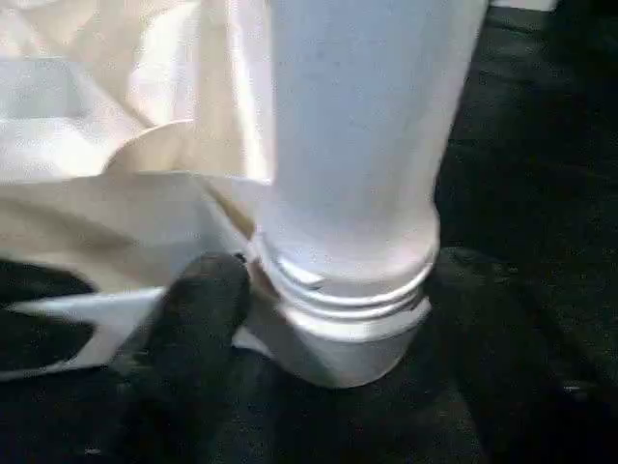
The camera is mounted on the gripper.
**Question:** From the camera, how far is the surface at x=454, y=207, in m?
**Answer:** 0.216

